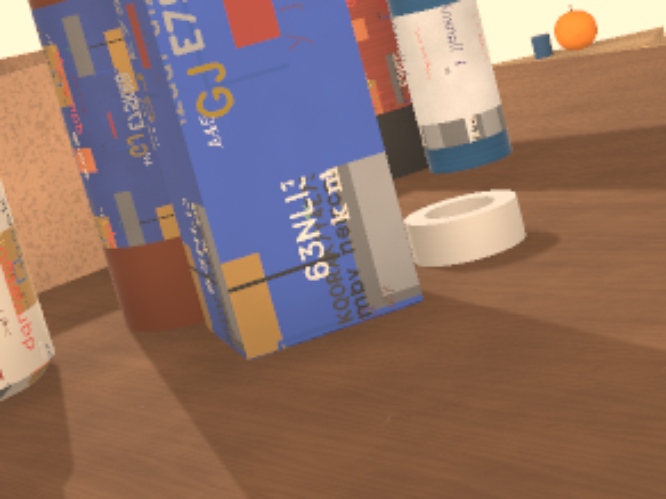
The depth of the surface at [482, 78] exceeds that of the surface at [325, 249] by 0.273 metres.
For the surface at [493, 92] versus the box at [249, 71], closer to the camera is the box at [249, 71].
The z-distance from the camera to the surface at [486, 244] is 0.641 metres.
The Euclidean distance from the box at [249, 71] to the surface at [179, 356] measures 0.126 metres.
The surface at [256, 217] lies at roughly 0.572 metres from the camera.
As the crow flies, the surface at [493, 92] to the surface at [256, 217] is 0.325 metres.
From the lens, the surface at [179, 356] is about 0.614 metres away.
